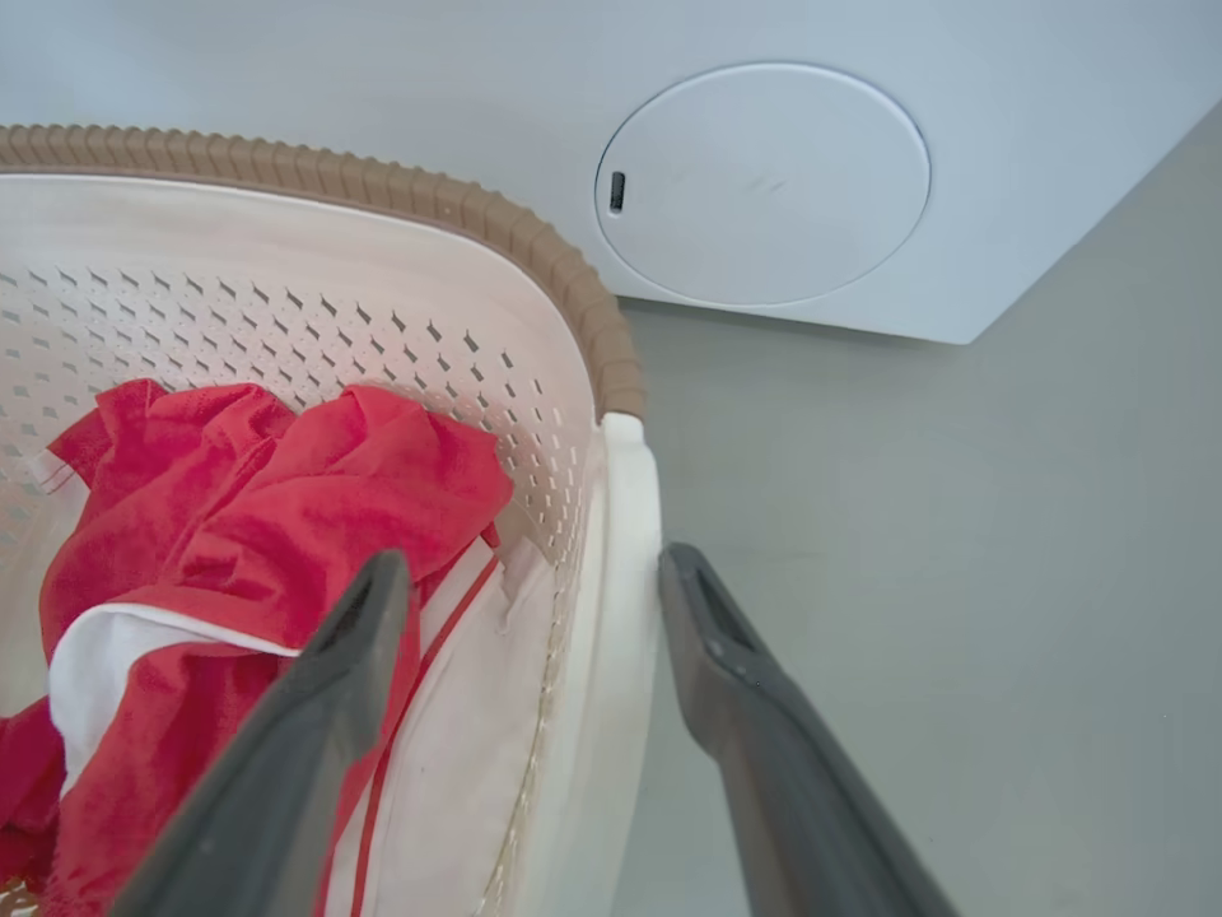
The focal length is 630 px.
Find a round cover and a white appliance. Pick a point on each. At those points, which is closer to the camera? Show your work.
Round cover: pixel (764, 185), depth ~ 19.9 cm
White appliance: pixel (1045, 154), depth ~ 16.7 cm
Comparison: 16.7 < 19.9
Answer: white appliance
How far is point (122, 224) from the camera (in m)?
0.19
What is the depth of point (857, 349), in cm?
27.2
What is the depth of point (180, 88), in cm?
20.8
